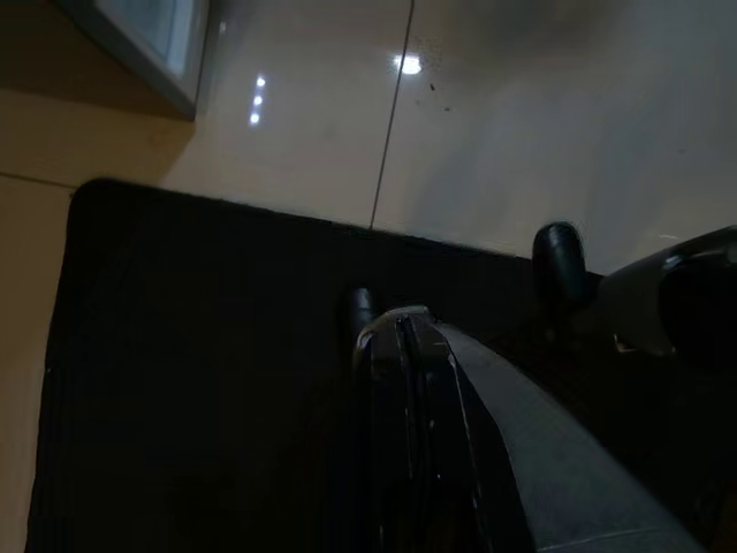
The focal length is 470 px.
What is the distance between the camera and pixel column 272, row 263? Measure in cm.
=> 67.7 cm
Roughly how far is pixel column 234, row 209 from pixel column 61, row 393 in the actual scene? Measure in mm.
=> 357 mm
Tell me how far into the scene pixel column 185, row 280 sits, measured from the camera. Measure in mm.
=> 665 mm
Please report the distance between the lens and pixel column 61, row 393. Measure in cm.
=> 66.0 cm
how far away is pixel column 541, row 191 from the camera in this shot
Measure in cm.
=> 68.7 cm
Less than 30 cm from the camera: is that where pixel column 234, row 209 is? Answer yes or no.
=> no
